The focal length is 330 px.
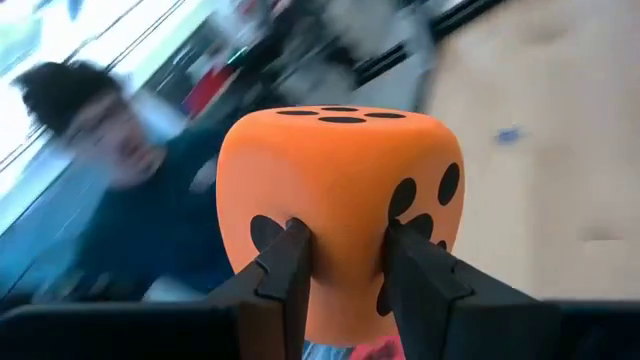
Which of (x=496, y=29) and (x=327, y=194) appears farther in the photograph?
(x=496, y=29)

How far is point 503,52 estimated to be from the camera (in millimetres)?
544

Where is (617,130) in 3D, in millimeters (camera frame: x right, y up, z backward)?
(306, 48, -329)

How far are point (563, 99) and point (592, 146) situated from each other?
89 millimetres

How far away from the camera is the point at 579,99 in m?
0.38

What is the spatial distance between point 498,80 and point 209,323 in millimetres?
589

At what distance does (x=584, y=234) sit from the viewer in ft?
0.97

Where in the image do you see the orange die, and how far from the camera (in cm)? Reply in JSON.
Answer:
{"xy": [340, 190], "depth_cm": 9.5}

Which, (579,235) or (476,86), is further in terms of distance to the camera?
(476,86)

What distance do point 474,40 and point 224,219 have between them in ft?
2.21

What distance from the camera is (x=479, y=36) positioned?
2.067 feet

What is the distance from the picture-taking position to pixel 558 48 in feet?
1.50

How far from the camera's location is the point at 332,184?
0.313ft

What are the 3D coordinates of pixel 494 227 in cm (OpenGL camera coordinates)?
(20.1, -5.7, -36.8)

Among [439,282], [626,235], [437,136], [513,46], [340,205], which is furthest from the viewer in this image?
[513,46]

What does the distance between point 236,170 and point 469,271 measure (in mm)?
89

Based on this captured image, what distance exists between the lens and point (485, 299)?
6.0cm

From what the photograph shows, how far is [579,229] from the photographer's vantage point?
30.2 centimetres

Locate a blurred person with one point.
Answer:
(91, 131)
